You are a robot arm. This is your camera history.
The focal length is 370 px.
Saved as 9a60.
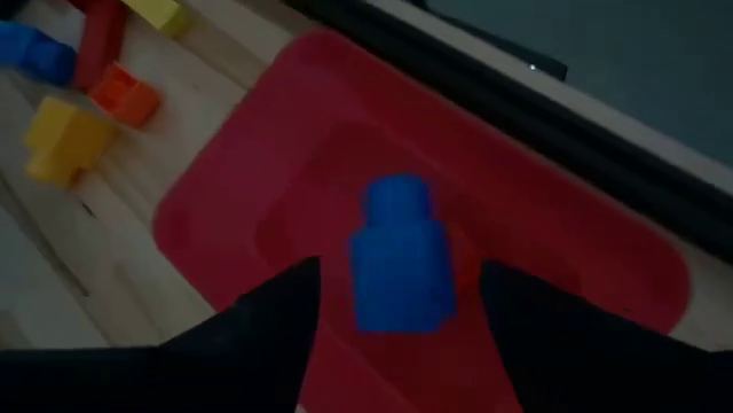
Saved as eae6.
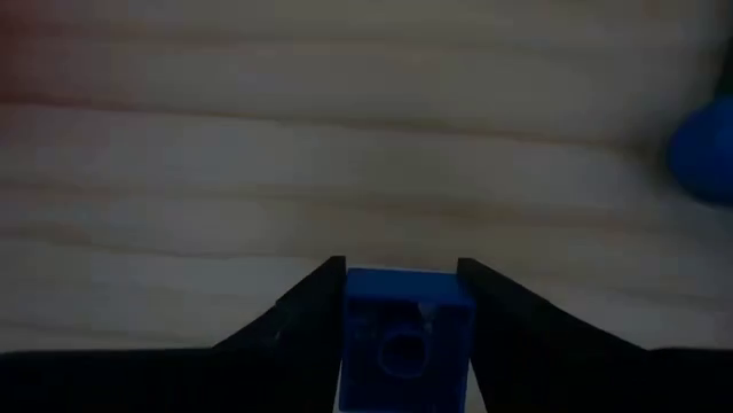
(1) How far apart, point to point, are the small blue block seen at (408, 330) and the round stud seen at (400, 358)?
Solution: 0.8 centimeters.
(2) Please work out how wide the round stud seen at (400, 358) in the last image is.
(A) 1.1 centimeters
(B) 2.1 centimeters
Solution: (A) 1.1 centimeters
